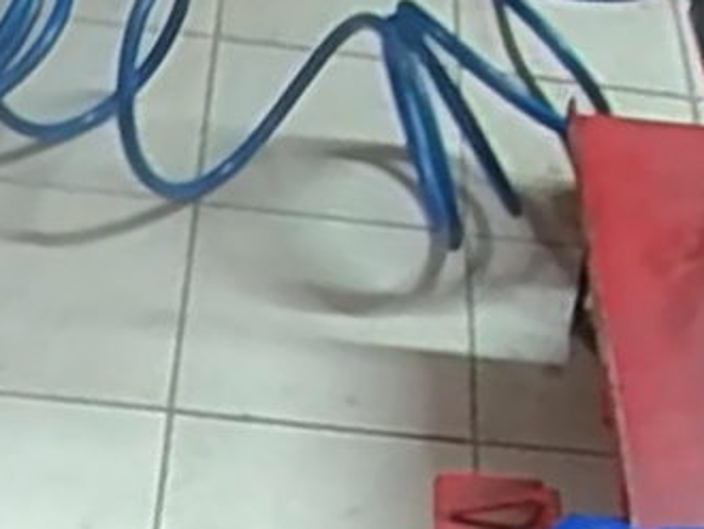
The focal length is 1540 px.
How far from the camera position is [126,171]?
109.4cm

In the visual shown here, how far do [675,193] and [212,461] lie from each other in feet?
1.068

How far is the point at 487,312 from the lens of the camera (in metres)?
1.053

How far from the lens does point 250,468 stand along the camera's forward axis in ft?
3.122

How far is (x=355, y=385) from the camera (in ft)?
3.306

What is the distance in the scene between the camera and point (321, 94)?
118.7 cm

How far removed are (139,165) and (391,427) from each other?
27.0cm

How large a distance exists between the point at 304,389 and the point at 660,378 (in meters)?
0.288

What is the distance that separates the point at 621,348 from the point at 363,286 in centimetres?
30.8

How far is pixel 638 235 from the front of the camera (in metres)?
0.880

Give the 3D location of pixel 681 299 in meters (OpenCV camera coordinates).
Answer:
(0.181, 0.019, 0.845)

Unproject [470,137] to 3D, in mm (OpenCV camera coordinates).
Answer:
(85, -90, 1112)

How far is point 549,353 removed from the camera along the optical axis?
1.034 metres

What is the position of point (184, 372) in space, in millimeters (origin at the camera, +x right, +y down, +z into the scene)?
(-109, 70, 1002)

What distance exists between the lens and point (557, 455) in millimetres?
973

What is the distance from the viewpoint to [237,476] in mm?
946
